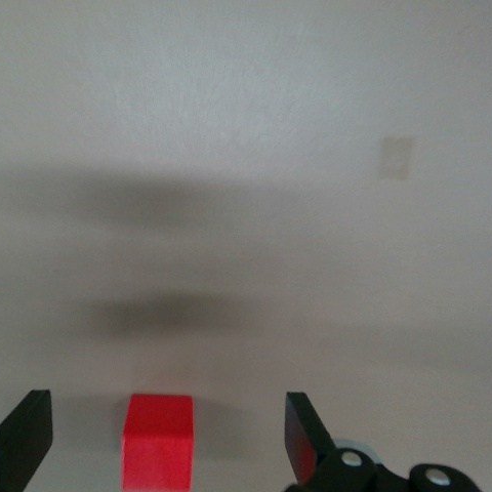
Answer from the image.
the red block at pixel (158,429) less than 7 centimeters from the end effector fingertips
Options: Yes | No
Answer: No
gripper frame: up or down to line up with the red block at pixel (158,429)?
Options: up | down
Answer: down
